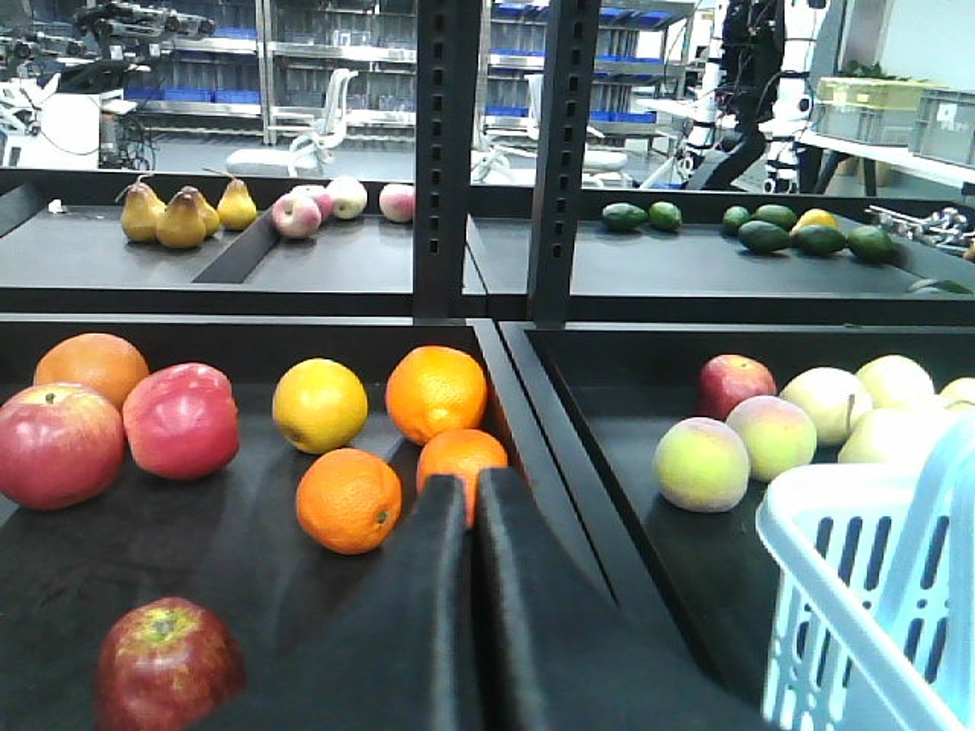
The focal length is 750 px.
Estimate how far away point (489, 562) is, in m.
0.091
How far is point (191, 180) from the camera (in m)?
1.488
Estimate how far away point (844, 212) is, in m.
1.684
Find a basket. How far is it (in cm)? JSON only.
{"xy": [872, 646], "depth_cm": 28.4}
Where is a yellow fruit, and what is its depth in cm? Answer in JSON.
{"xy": [320, 410], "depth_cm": 63.9}
